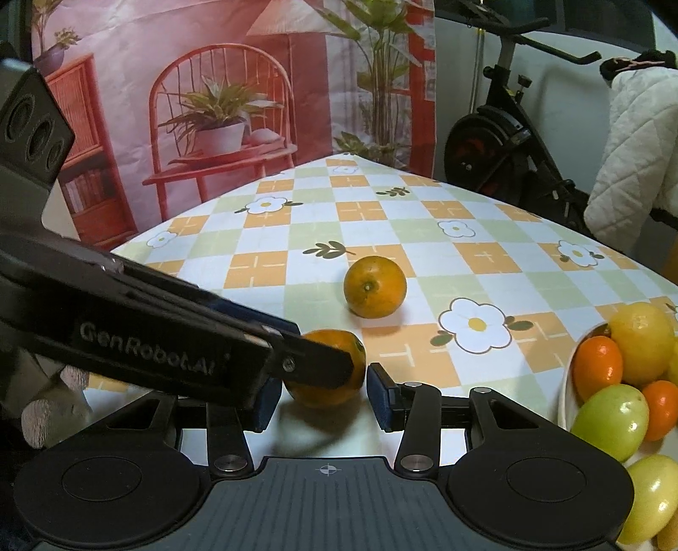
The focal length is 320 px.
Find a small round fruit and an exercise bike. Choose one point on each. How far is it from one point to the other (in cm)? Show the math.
Small round fruit: at (375, 284), depth ≈ 19.9 cm
Exercise bike: at (498, 155), depth ≈ 95.2 cm
Offset in the image plane ≈ 78.4 cm
Depth offset = 95.2 - 19.9 = 75.3 cm
Straight-line distance = √(offset in the image plane² + depth offset²) = √(78.4² + 75.3²) = 108.7 cm
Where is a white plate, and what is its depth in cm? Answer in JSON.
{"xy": [571, 406], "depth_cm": 13.8}
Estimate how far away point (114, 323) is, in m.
0.057
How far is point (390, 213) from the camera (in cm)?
35.5
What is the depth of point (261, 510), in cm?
4.5
